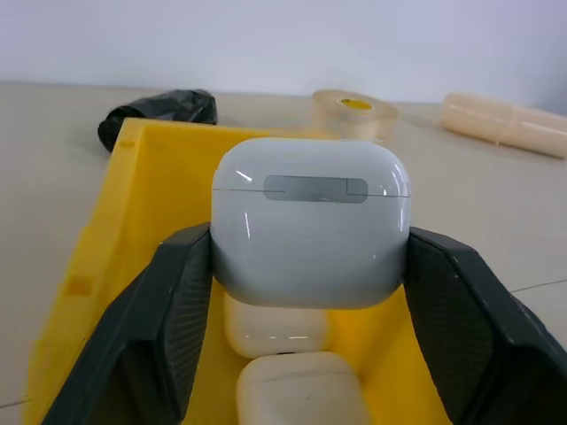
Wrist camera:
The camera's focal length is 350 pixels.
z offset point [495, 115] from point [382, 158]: 497 millimetres.
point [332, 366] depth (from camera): 177 millimetres.
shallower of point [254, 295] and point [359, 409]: Point [254, 295].
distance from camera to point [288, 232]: 86 millimetres.
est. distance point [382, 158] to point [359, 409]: 126 millimetres.
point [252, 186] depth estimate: 87 millimetres.
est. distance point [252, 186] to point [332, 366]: 128 millimetres.
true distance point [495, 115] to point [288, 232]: 640 millimetres.
